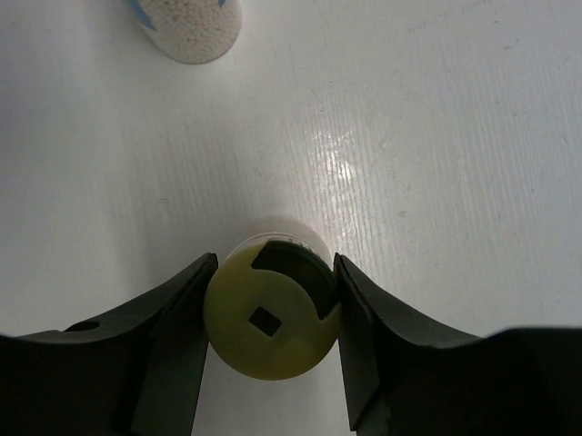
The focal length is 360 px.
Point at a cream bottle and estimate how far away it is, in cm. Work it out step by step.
Pixel: (273, 331)
Endpoints: (204, 306), (340, 306)
Apparent size = 340 - 204 = 136 px
Physical size ≈ 4.4 cm
Distance = focal length × physical size / apparent size = 360 × 4.4 / 136 = 11.6 cm
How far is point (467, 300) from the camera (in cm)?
23.0
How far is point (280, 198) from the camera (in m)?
0.226
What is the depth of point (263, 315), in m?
0.112
